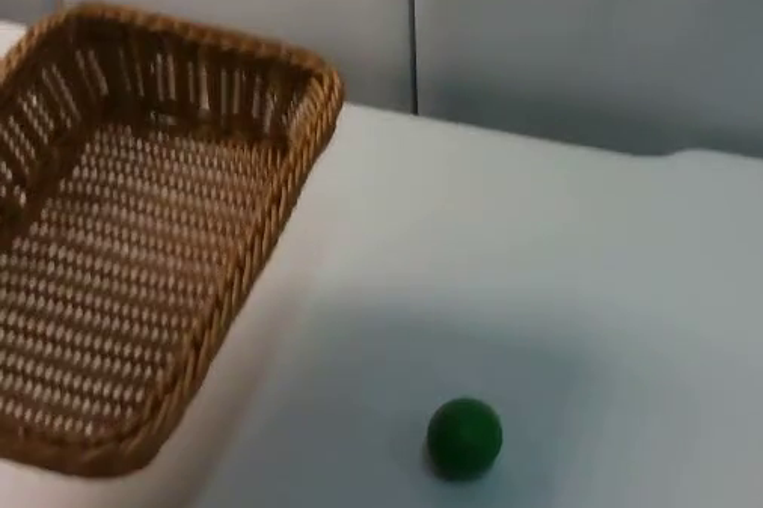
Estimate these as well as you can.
> Which way, up or down in the image, would the ball have to slide to end up at the basket located at <168, 210>?
up
> which direction does the ball need to be dragged to reach the basket located at <168, 210>, right or left?
left
> If the gripper fingers can only open to 57 millimeters, is the ball narrow enough to fit between them? (Y/N)
Y
